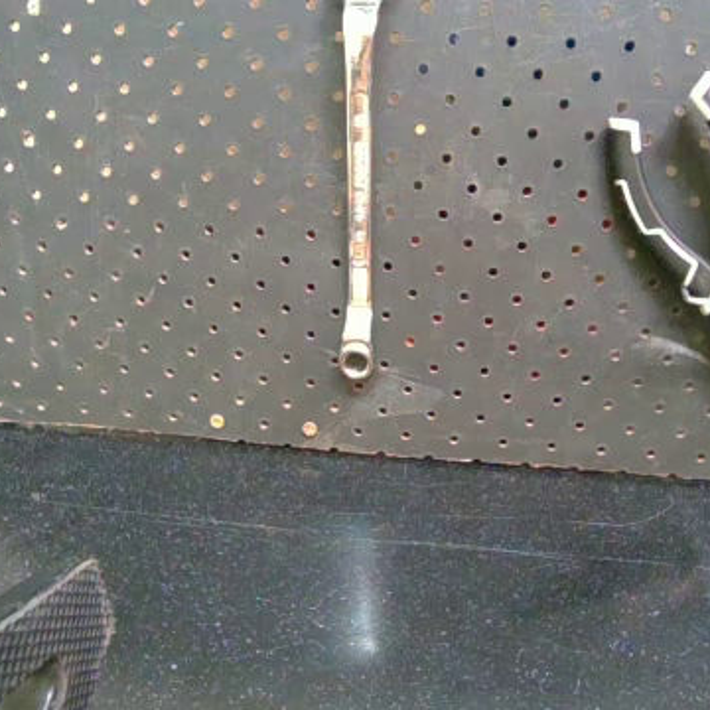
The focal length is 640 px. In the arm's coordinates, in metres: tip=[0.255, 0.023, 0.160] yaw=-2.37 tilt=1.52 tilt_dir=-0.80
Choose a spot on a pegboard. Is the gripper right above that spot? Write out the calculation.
Pegboard: at (83, 146)
Where the gripper would land: below the picture
Offset right in the picture ~ -0.175 m
Offset up in the picture ~ 0.249 m
Picture right, in the arm's axes = (cos(yaw), sin(yaw)) = (cos(-2.37), sin(-2.37)) = (-0.717, -0.697)
Picture up, in the arm's axes = (-sin(yaw), cos(yaw)) = (0.697, -0.717)
Move = offset right * picture right + offset up * picture up = -0.175 * (-0.717, -0.697) + 0.249 * (0.697, -0.717) = (0.299, -0.057) m
Target = tip + move = (0.255, 0.023) + (0.299, -0.057) = (0.554, -0.034) m
Length of the move = sqrt(0.299**2 + (-0.057)**2) = 0.304 m
Lined up (within 0.02 m)? 0.304 >= 0.02, so no
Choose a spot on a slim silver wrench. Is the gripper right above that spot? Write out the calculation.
Slim silver wrench: at (355, 371)
Where the gripper would land: below the picture
Offset right in the picture ~ -0.033 m
Offset up in the picture ~ 0.215 m
Picture right, in the arm's axes = (cos(yaw), sin(yaw)) = (cos(-2.37), sin(-2.37)) = (-0.717, -0.697)
Picture up, in the arm's axes = (-sin(yaw), cos(yaw)) = (0.697, -0.717)
Move = offset right * picture right + offset up * picture up = -0.033 * (-0.717, -0.697) + 0.215 * (0.697, -0.717) = (0.174, -0.131) m
Target = tip + move = (0.255, 0.023) + (0.174, -0.131) = (0.429, -0.108) m
Length of the move = sqrt(0.174**2 + (-0.131)**2) = 0.218 m
Lined up (within 0.02 m)? 0.218 >= 0.02, so no
